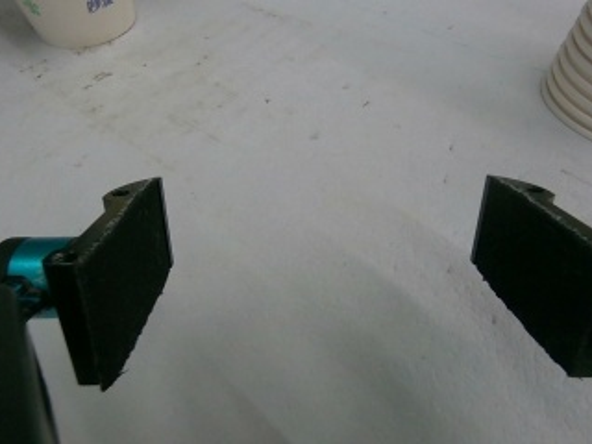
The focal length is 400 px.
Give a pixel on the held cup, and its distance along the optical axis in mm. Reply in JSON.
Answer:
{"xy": [78, 21], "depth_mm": 200}

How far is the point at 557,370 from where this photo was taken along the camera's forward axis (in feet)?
0.364

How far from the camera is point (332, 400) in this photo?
4.17 inches

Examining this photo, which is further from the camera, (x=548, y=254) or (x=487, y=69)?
(x=487, y=69)

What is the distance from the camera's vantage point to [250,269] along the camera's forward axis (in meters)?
0.130

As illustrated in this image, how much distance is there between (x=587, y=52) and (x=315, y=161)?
115 mm

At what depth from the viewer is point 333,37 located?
0.708 feet

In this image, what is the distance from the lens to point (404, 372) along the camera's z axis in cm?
11.0

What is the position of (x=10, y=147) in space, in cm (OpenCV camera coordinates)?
(-11.8, -3.1, 16.3)

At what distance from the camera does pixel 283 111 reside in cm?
17.8

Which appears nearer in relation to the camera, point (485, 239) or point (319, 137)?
point (485, 239)

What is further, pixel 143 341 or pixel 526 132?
pixel 526 132

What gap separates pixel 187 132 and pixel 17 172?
0.067 metres

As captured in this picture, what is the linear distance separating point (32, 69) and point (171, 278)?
149 millimetres

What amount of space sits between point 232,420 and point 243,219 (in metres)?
0.065

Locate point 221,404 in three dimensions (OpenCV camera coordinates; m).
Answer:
(-0.020, 0.048, 0.105)

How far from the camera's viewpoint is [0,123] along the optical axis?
0.172m

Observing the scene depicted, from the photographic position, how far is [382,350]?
0.114m
